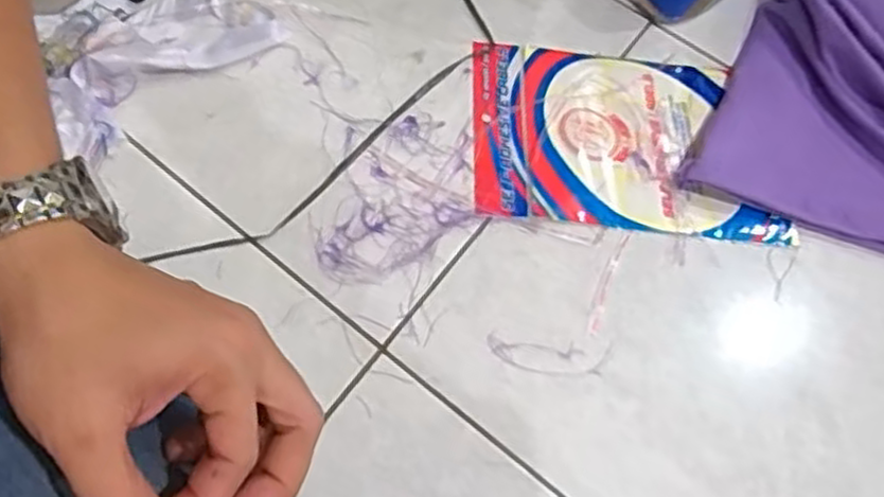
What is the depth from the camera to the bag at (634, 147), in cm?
61.5
